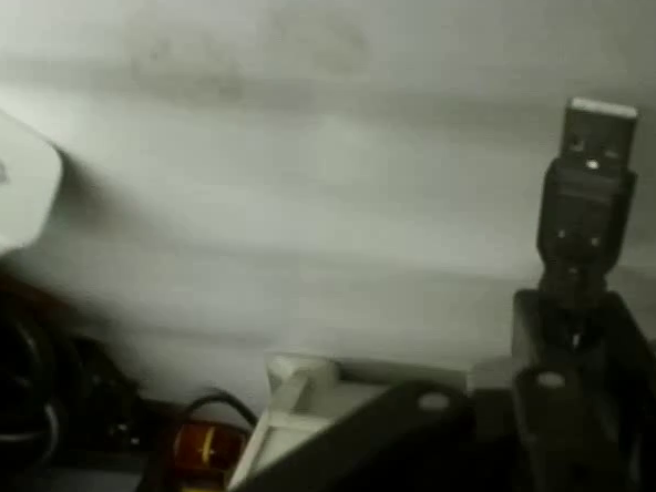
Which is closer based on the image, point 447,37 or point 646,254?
point 447,37

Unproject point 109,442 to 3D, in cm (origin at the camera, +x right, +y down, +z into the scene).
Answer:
(-7.8, 7.2, 30.2)

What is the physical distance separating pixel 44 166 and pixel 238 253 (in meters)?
0.056

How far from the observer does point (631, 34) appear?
0.132 m

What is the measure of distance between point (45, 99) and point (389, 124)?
71 millimetres

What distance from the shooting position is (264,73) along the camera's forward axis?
15.8cm

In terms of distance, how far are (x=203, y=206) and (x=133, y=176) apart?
17 mm

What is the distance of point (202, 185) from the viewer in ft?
0.646

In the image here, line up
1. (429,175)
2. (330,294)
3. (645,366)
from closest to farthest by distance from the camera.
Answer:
(645,366), (429,175), (330,294)

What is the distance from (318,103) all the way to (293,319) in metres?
0.108

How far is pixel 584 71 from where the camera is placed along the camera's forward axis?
0.141m

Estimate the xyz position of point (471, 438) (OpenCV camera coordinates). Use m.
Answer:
(0.021, 0.028, 0.116)

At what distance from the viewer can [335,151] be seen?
176 mm

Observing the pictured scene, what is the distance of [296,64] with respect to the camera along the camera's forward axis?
0.507 ft

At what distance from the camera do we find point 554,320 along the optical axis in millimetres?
147

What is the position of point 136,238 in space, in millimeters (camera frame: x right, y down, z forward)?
(-50, -2, 226)

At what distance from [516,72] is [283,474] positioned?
8.3cm

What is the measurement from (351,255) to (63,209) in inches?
2.92

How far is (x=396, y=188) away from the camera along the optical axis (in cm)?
18.3

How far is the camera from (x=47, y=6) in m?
0.154

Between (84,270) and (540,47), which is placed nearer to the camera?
(540,47)

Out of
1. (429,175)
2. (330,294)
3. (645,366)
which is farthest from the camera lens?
(330,294)

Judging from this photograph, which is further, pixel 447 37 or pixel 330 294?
pixel 330 294
